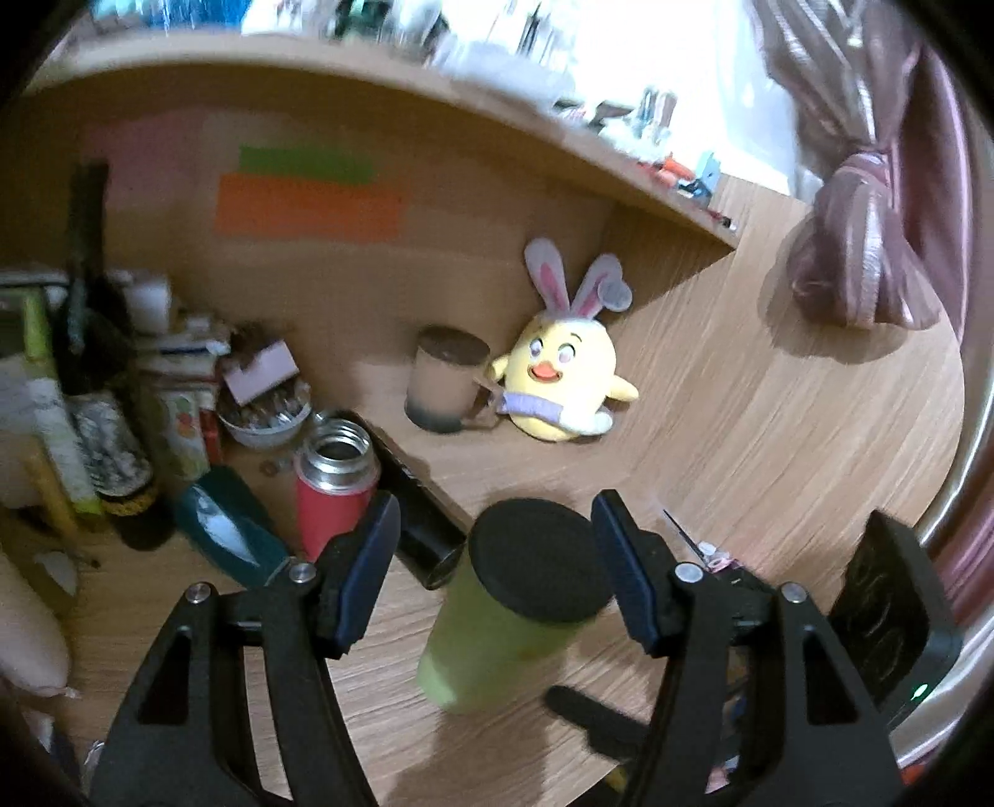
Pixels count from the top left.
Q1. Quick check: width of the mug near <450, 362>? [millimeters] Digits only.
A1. 114

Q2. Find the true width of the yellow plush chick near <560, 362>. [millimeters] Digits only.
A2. 166

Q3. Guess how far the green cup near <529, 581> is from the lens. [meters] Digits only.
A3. 0.129

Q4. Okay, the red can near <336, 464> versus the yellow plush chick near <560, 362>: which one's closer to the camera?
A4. red can

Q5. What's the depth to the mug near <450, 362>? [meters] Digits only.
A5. 0.436

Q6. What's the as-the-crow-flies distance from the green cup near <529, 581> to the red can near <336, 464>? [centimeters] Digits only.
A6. 15.2

